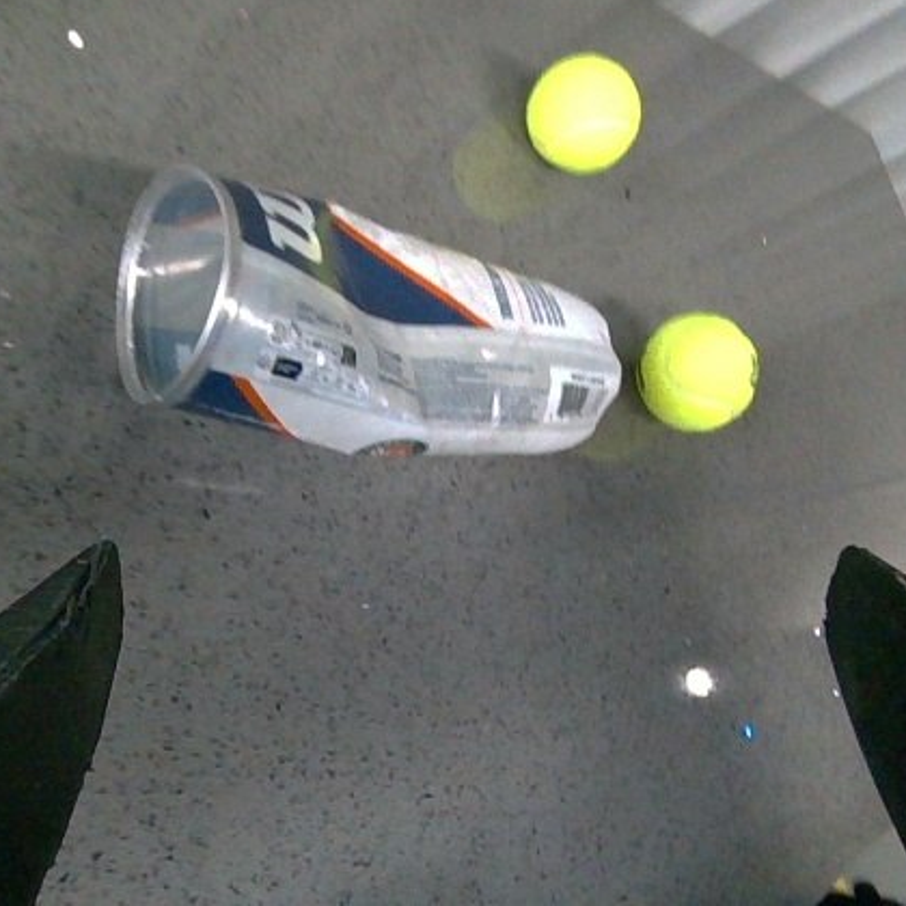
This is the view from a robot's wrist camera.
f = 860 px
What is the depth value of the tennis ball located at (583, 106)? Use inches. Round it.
Roughly 19 inches from the viewpoint.

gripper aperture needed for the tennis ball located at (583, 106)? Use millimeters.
65 millimeters

